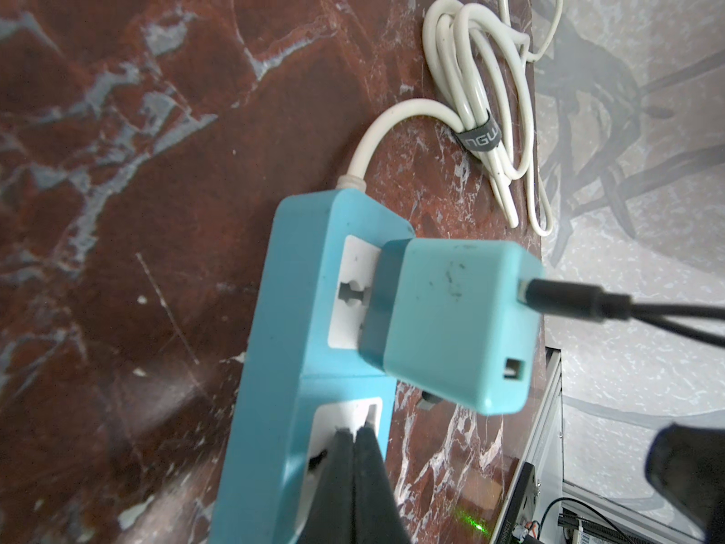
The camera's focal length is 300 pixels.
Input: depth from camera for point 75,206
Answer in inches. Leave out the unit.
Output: 2.8
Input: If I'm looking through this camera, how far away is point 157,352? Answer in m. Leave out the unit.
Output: 0.085
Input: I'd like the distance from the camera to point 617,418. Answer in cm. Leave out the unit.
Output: 53.3
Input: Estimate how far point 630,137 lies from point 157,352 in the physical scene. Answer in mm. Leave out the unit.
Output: 535
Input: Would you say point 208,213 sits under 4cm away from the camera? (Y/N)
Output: N
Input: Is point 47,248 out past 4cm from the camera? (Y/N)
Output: Y
